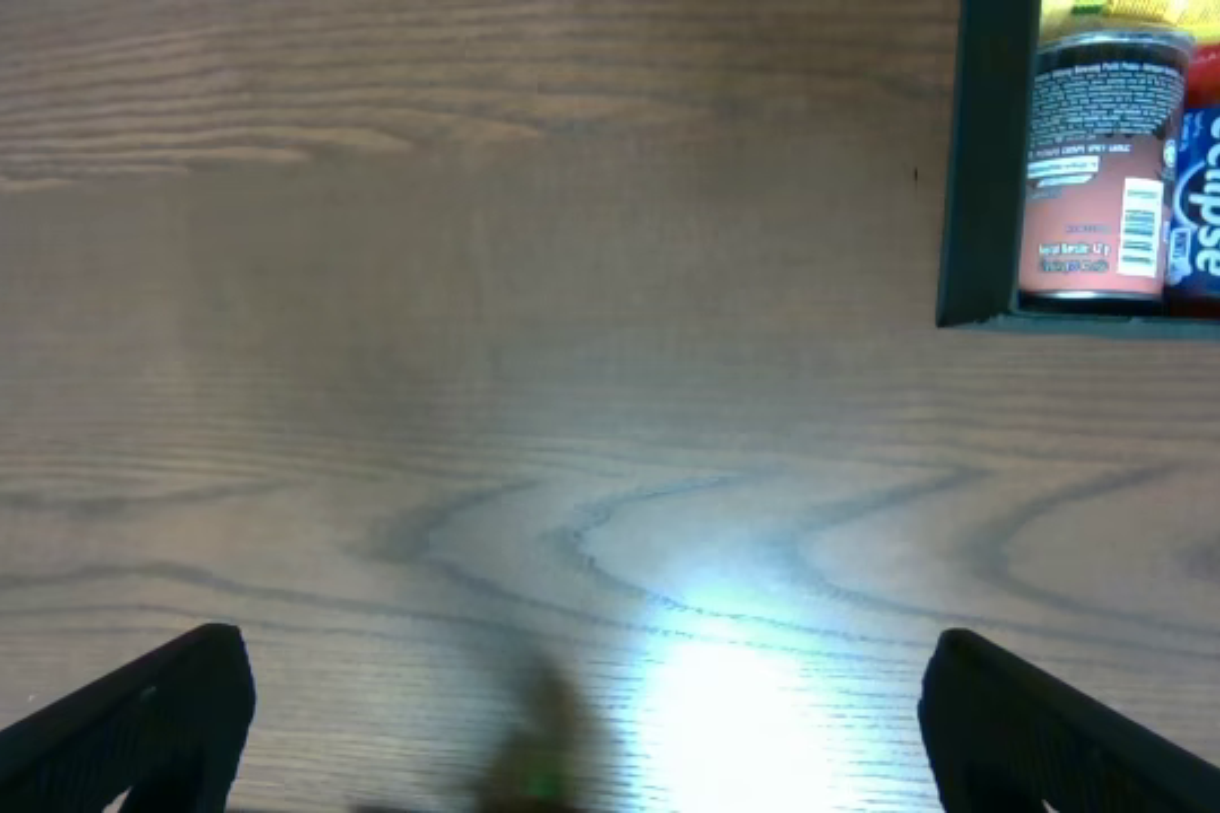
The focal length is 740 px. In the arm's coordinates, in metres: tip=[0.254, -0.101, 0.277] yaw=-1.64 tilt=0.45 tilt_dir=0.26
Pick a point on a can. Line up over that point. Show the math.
Can: at (1108, 89)
Spot straight below the gripper: (662, 452)
Error right in the image: about 0.170 m
Error up in the image: about 0.148 m
Image right, in the arm's axes = (cos(yaw), sin(yaw)) = (cos(-1.64), sin(-1.64)) = (-0.069, -0.998)
Image up, in the arm's axes = (-sin(yaw), cos(yaw)) = (0.998, -0.069)
Move = error right * image right + error up * image up = 0.170 * (-0.069, -0.998) + 0.148 * (0.998, -0.069) = (0.136, -0.180) m
Target = tip + move = (0.254, -0.101) + (0.136, -0.180) = (0.390, -0.281) m
Distance to move = sqrt(0.136^2 + (-0.180)^2) = 0.226 m
Lined up before moving (within 0.02 m)? 0.226 >= 0.02, so no
